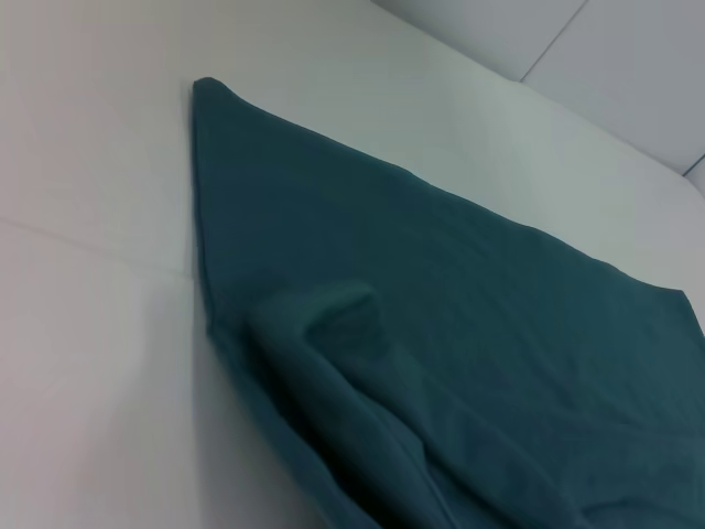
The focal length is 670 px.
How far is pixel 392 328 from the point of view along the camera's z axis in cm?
39.4

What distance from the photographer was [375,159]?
53.0cm

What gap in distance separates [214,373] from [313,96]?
0.32m

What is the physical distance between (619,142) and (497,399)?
2.458 ft

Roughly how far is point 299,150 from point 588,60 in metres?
0.63

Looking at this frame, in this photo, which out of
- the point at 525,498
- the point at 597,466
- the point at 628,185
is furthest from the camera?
the point at 628,185

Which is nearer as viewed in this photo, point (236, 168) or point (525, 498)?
point (525, 498)

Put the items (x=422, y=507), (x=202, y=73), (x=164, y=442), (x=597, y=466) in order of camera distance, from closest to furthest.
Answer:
(x=164, y=442) → (x=422, y=507) → (x=597, y=466) → (x=202, y=73)

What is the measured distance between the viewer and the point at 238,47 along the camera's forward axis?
0.54 meters

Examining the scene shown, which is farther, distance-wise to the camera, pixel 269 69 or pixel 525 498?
pixel 269 69

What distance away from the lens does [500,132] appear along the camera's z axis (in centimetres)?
75.2

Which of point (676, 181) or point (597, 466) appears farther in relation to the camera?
point (676, 181)

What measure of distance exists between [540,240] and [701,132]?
0.64 metres

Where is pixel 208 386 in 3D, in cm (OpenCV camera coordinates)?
(-6.0, 5.1, 29.4)

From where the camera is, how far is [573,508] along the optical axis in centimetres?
37.2

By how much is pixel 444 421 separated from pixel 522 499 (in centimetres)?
5.6

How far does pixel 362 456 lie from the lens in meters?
0.31

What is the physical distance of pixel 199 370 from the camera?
0.30 metres

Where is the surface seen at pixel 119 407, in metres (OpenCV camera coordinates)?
(-0.088, 0.054, 0.264)

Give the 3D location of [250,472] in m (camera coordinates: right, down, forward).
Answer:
(-0.039, 0.083, 0.276)

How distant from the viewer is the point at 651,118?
1.03 meters

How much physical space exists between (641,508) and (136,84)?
0.41 metres

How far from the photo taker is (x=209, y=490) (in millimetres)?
261
